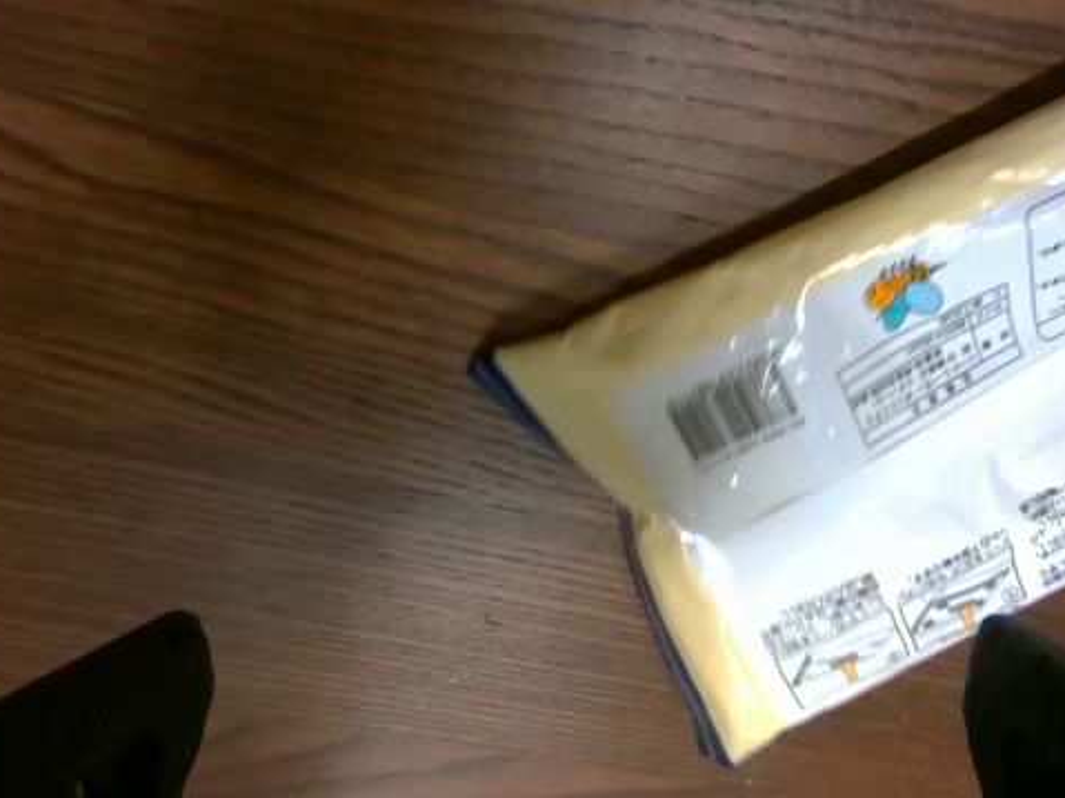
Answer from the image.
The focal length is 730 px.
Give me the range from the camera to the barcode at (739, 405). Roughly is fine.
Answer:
Approximately 162 mm.
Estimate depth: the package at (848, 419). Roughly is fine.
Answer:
Somewhere near 166 mm.
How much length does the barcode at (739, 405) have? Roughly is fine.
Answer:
around 26 mm
